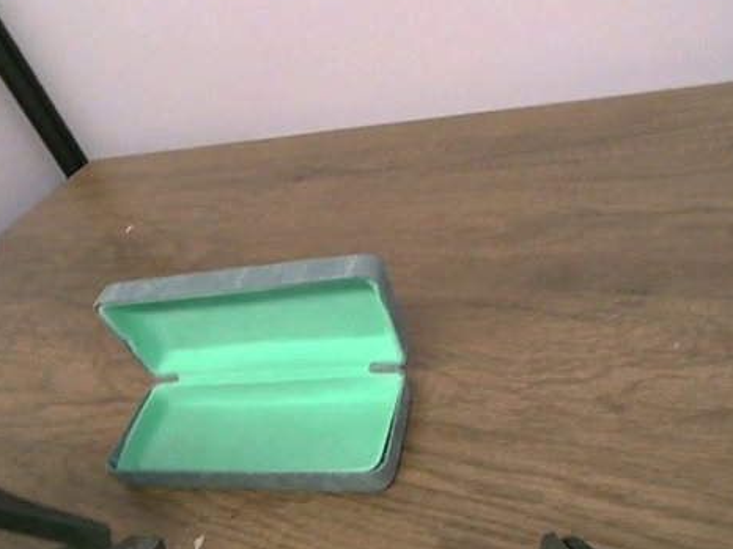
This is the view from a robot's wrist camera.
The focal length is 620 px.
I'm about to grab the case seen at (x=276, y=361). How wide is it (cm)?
10.8 centimetres.
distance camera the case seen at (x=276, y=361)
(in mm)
344 millimetres.
